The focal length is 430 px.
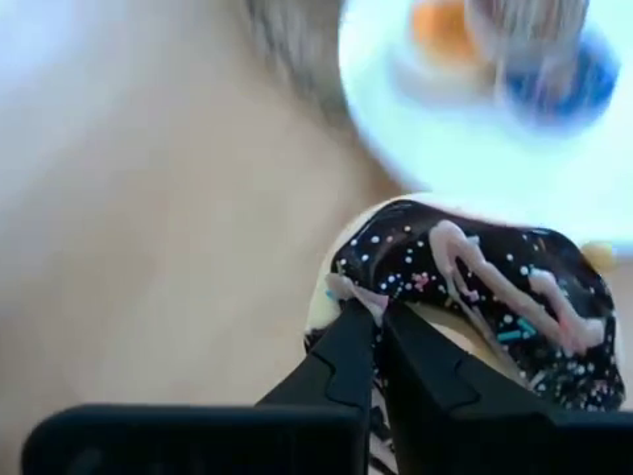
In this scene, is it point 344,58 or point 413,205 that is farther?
point 344,58

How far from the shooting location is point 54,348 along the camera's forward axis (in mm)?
207

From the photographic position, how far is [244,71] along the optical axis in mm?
238

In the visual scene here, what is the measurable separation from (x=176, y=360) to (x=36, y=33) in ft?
0.746

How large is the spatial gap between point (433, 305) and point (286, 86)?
168mm

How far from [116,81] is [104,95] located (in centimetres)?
1.1

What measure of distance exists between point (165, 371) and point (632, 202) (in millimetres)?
215

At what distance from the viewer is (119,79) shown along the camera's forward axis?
0.816 feet

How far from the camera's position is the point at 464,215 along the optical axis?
0.347 feet

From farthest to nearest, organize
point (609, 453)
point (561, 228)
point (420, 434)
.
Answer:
point (561, 228), point (420, 434), point (609, 453)

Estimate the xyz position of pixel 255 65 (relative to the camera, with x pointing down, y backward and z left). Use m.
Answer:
(-0.095, -0.238, 0.034)

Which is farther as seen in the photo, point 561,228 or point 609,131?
point 609,131

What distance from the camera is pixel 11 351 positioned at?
8.23 inches

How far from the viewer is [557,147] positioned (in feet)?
0.620

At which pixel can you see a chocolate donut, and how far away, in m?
(495,310), 0.098 m

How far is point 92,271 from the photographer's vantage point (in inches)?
8.50

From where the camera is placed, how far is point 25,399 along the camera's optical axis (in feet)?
0.660

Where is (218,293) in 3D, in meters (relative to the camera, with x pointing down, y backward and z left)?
(0.027, -0.204, 0.047)
